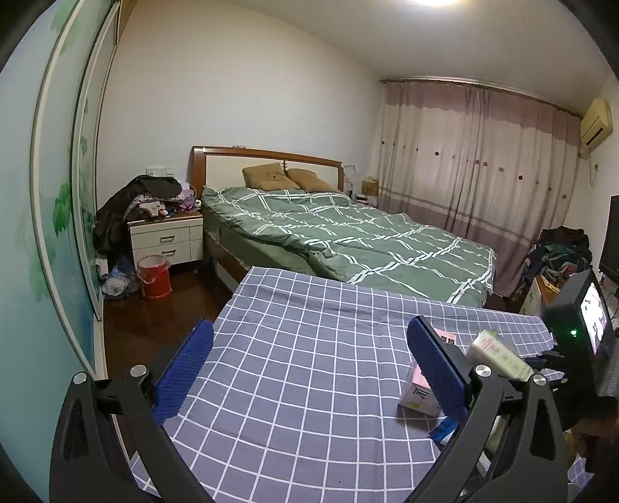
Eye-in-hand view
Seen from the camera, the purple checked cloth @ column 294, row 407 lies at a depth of 19.8 cm.
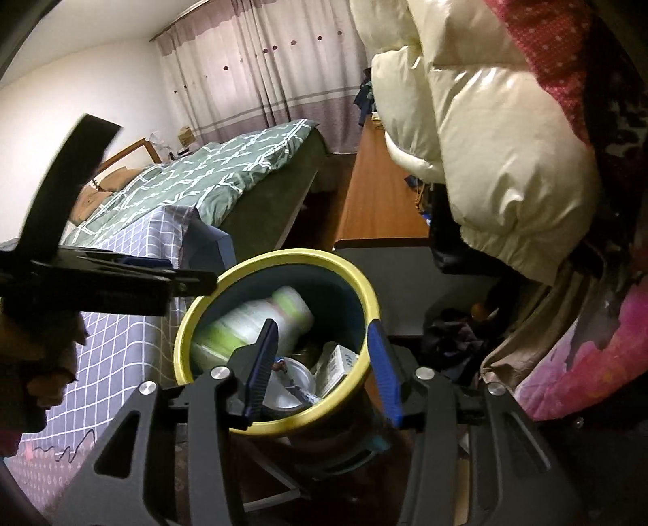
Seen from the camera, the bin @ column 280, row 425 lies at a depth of 16.6 cm.
